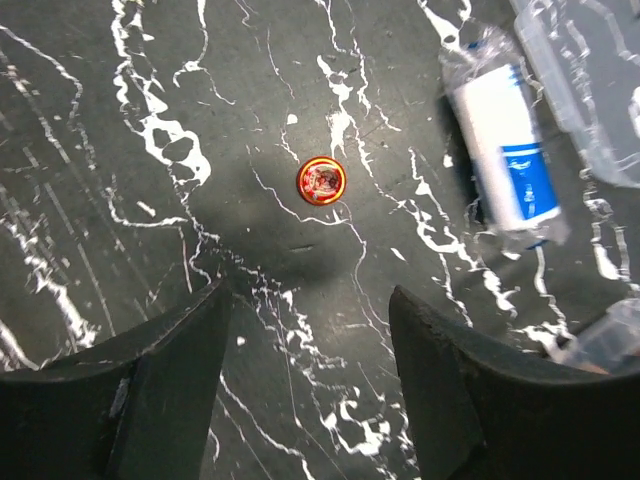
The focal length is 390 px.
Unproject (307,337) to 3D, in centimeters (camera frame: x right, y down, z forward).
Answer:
(-0.3, 5.5, 22.7)

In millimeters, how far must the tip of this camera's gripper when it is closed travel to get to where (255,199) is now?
83

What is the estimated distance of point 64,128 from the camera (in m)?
0.199

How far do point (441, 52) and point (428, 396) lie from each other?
0.615 ft

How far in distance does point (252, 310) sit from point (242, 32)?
0.487ft

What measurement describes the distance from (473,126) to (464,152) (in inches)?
0.93

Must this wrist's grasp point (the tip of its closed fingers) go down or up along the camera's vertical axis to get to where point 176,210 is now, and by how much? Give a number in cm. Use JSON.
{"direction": "up", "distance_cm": 3.6}

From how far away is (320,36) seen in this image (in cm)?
20.6

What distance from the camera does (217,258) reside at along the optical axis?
216 millimetres

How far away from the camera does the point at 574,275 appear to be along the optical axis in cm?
23.9

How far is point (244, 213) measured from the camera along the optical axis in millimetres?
214

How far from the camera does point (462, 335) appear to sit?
94 mm

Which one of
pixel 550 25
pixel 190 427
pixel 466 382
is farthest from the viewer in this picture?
pixel 550 25

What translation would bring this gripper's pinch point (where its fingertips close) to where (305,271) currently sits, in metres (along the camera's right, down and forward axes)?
(-0.002, -0.003, 0.072)

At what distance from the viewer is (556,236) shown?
20.6cm

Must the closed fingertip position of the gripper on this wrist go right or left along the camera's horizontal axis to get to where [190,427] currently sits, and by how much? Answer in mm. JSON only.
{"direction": "left", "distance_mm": 31}

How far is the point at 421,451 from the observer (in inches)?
4.11

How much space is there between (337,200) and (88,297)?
0.146m

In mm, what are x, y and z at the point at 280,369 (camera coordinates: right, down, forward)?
(-19, 73, 227)

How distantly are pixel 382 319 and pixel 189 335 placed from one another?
149 mm

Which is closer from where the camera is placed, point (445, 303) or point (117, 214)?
point (117, 214)

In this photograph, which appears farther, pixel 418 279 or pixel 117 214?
pixel 418 279

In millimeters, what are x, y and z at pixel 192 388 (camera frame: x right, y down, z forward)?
(-32, 39, 105)

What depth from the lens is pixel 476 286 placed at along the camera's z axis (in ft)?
0.765

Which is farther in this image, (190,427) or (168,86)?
(168,86)

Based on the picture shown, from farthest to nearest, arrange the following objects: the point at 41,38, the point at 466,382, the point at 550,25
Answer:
1. the point at 550,25
2. the point at 41,38
3. the point at 466,382

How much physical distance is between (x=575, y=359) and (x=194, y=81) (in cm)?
28.1
